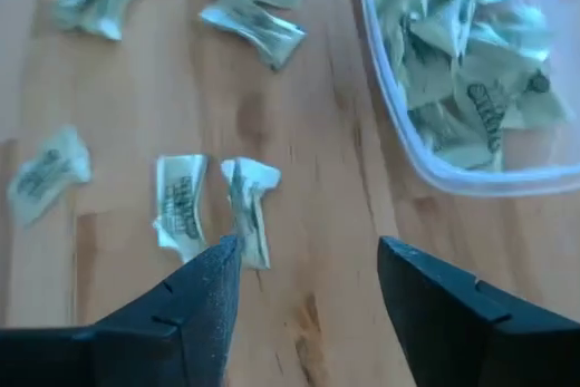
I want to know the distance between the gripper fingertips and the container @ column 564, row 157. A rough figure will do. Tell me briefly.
Around 14 cm, I'd say.
